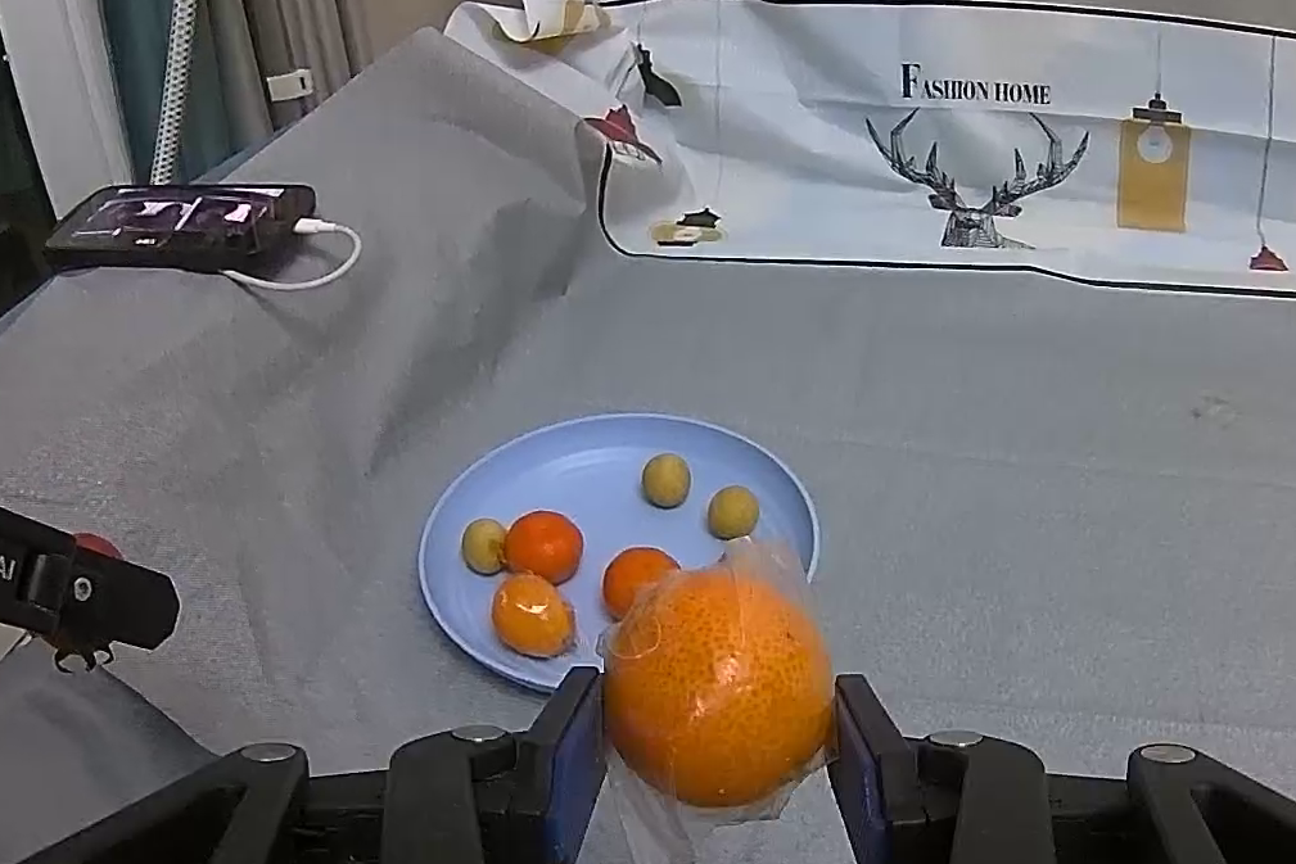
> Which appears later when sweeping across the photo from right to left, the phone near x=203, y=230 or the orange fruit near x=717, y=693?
the phone
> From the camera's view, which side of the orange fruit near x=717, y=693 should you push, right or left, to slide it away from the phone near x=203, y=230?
left
